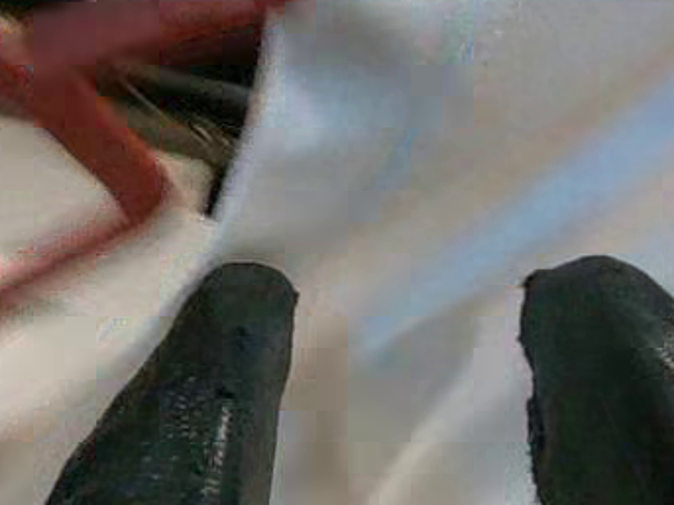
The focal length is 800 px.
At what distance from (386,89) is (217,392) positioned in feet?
0.14

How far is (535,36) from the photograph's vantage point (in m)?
0.09

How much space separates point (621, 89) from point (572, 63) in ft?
0.04

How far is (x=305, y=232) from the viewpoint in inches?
4.06

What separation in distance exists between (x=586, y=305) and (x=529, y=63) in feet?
0.10

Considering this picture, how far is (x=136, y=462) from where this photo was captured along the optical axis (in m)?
0.06

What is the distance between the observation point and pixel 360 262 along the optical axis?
111 mm

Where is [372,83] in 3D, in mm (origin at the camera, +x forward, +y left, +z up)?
(92, -4, 20)

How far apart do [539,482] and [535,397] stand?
10 mm

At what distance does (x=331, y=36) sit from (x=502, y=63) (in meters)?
0.02

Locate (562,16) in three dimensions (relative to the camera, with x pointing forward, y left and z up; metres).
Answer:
(0.088, -0.026, 0.027)

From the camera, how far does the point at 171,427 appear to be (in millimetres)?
64

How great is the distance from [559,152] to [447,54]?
1.18 inches

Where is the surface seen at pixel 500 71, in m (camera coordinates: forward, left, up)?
(0.090, -0.019, 0.021)

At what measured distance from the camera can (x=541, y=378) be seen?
0.304 ft

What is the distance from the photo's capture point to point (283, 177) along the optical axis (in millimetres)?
99

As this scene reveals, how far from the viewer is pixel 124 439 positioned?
6.5 cm

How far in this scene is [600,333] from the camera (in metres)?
0.08
